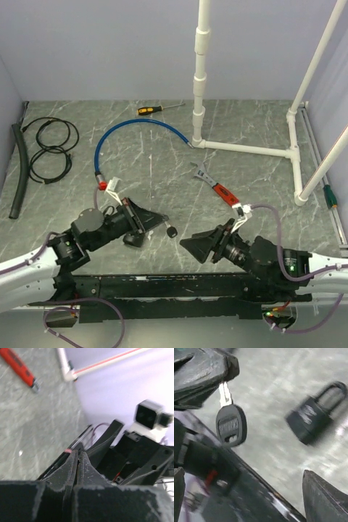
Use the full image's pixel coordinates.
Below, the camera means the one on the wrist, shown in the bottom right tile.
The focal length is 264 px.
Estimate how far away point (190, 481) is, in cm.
57.3
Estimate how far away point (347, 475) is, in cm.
29.6
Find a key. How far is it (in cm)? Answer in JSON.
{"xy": [230, 423], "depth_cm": 17.4}
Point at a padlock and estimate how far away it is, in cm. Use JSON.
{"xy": [316, 413], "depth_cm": 33.6}
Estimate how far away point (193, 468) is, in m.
0.484
